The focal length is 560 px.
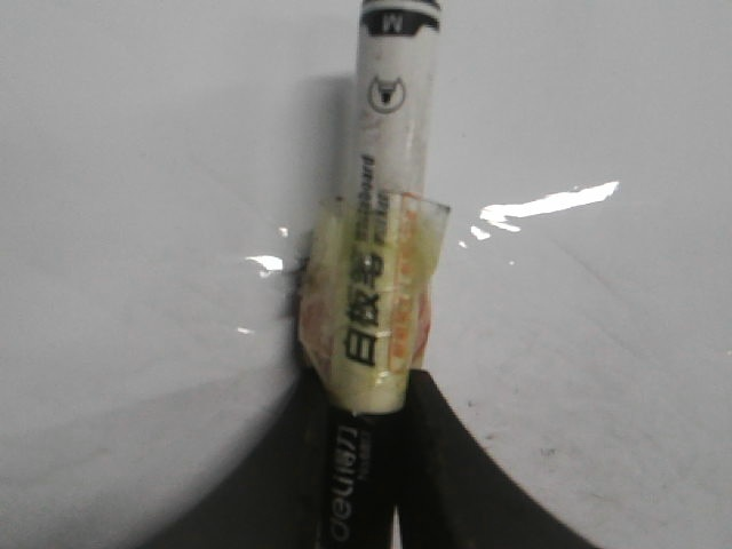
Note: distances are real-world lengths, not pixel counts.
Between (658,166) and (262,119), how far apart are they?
0.102 meters

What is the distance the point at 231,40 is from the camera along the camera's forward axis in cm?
11.1

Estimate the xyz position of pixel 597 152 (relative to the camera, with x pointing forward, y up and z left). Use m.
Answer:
(0.140, 0.024, -0.057)

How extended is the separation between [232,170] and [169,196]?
13 mm

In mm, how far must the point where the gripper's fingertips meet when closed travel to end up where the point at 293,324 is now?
23

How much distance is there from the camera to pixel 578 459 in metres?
0.141

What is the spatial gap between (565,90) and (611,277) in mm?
48

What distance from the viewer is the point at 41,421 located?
0.101 metres

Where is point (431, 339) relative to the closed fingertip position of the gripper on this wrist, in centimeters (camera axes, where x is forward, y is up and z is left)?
(0.8, 1.4, -1.5)

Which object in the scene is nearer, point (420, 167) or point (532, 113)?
point (420, 167)

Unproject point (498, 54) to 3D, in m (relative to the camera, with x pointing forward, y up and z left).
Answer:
(0.129, 0.045, -0.030)

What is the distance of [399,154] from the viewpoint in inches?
3.68

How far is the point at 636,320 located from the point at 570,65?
0.066m

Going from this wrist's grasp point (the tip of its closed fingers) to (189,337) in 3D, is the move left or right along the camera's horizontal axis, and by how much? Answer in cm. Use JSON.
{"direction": "left", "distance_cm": 3.4}

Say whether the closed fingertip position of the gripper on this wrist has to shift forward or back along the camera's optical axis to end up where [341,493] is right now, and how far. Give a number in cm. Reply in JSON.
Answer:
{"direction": "back", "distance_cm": 2.1}

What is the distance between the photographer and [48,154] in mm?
100

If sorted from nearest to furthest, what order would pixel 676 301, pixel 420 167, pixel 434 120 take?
pixel 420 167 → pixel 434 120 → pixel 676 301

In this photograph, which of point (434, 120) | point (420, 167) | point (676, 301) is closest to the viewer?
point (420, 167)

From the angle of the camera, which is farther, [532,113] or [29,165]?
[532,113]

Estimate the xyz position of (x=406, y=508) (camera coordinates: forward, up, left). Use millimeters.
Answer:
(97, -44, -7)

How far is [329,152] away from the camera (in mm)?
120

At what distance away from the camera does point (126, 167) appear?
0.344 feet

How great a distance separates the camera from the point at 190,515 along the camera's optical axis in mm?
67

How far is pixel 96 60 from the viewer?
0.103m

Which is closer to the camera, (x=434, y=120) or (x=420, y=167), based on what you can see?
(x=420, y=167)

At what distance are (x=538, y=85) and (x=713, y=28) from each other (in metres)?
0.060

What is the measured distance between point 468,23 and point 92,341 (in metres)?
0.101
